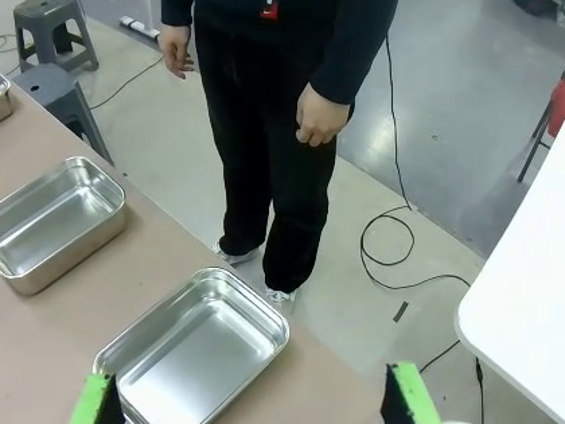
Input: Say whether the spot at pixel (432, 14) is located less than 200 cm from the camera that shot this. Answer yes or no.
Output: No.
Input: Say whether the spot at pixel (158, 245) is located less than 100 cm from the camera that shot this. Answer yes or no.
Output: Yes.
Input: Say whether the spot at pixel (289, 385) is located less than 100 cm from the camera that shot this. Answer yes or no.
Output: Yes.
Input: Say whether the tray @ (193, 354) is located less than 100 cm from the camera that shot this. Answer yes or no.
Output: Yes.
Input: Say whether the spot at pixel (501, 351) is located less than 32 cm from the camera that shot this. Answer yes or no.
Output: No.
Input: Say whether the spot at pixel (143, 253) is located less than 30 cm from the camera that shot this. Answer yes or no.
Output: No.
